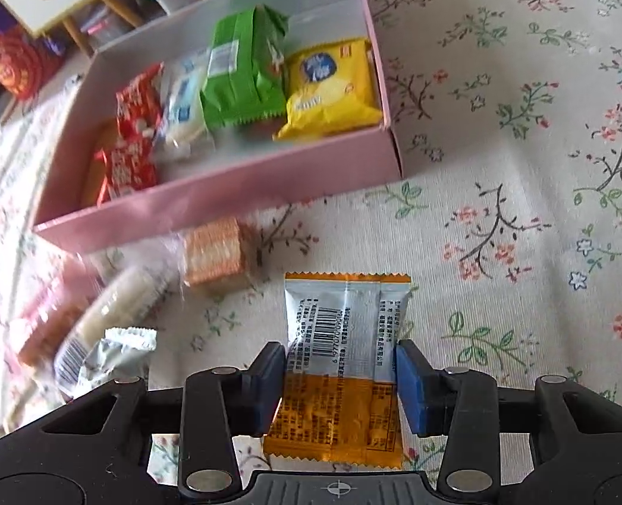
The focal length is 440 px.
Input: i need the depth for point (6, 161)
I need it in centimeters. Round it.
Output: 43 centimeters
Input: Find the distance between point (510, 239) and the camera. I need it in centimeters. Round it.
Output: 20 centimeters
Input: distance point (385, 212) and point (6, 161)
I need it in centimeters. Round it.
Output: 46 centimeters
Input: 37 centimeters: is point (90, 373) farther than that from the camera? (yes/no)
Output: No
